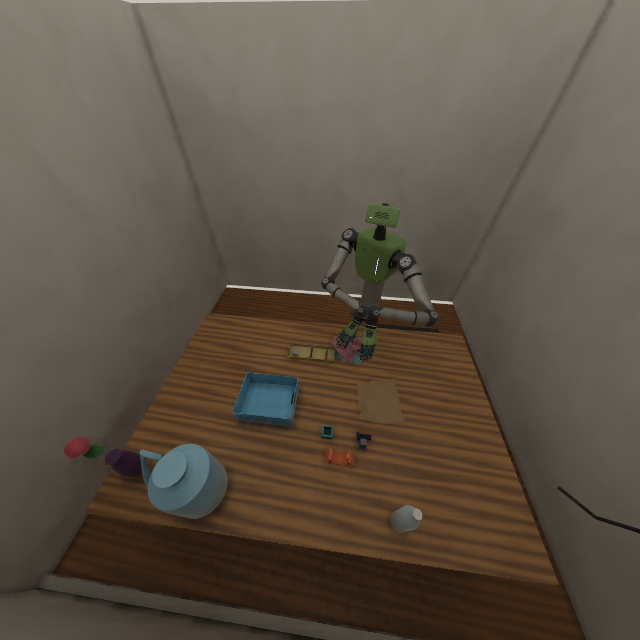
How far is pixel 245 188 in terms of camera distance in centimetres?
238.0

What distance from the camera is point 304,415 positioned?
132.7 centimetres

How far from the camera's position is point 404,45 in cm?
161.5

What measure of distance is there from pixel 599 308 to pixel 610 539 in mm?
1157

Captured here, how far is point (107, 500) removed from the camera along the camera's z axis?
1.063m

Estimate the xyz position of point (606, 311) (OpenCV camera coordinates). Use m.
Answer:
(1.532, -0.045, 1.299)

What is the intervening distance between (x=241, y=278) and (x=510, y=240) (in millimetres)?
2901

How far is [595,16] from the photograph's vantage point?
145.2 cm

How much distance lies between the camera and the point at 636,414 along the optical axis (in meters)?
1.135

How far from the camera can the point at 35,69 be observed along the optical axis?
1160mm

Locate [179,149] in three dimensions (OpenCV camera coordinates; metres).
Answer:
(-1.257, -1.526, 2.173)

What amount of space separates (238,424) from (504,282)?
238.5 centimetres

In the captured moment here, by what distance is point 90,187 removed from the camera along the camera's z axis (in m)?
1.452

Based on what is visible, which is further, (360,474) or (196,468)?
(360,474)

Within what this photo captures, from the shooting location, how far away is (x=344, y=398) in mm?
1397

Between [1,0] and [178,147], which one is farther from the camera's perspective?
[178,147]

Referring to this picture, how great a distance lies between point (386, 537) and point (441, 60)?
2776 mm

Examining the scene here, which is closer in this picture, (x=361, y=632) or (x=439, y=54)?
(x=361, y=632)

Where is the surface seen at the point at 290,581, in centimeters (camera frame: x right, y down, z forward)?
(-17.0, 151.1, 140.2)

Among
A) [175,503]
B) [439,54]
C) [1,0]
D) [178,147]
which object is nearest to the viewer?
[175,503]

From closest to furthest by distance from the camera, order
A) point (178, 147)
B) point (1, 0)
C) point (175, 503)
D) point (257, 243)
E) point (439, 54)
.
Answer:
point (175, 503) → point (1, 0) → point (439, 54) → point (178, 147) → point (257, 243)

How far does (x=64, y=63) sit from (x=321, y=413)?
7.533 feet

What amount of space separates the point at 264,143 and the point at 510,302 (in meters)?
2.491
